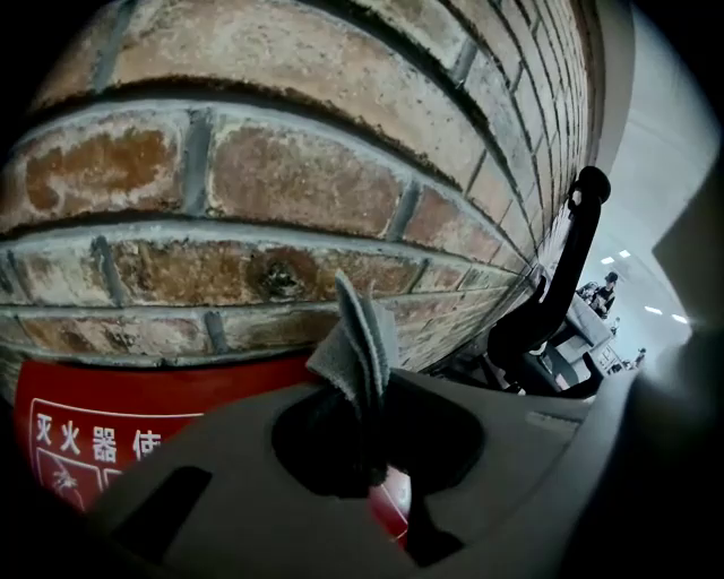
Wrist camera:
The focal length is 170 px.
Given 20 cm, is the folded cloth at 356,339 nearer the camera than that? Yes.
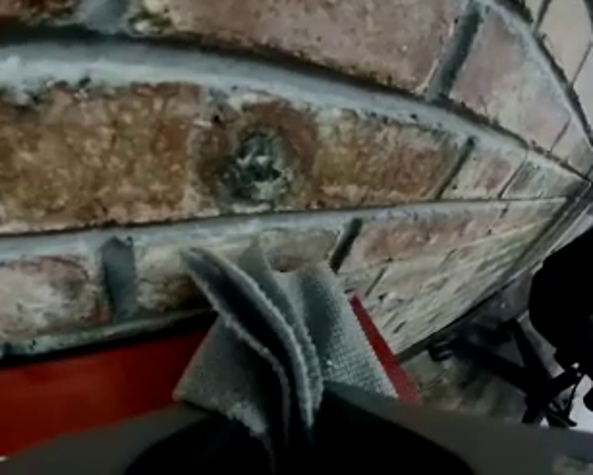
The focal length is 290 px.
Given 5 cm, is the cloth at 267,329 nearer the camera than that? No.
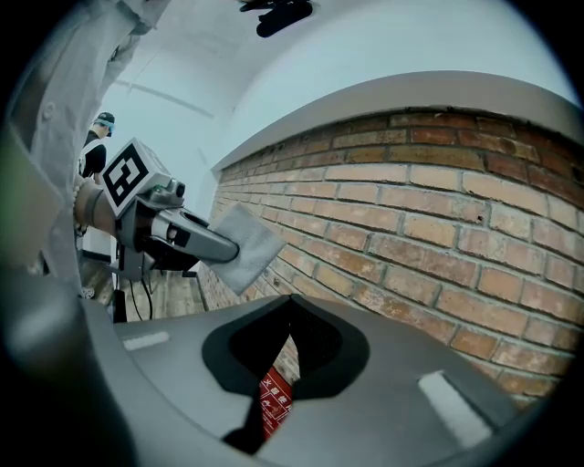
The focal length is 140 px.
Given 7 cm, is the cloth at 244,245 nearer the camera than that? No.
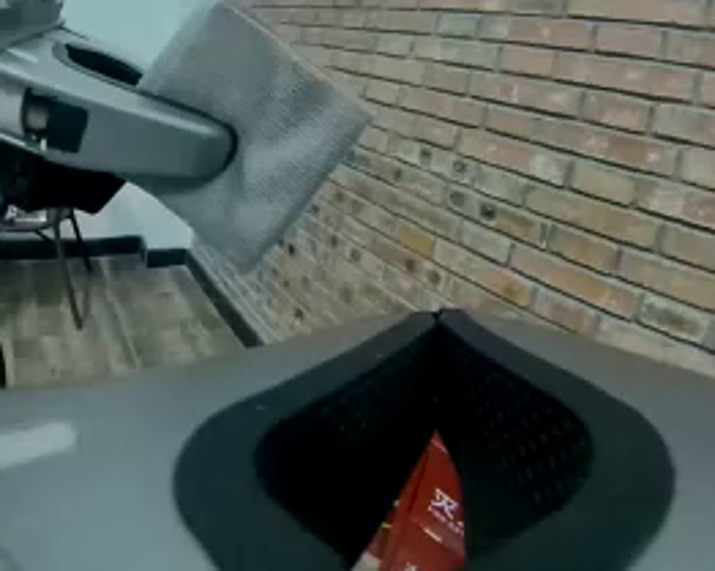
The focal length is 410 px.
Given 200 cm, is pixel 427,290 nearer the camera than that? Yes.
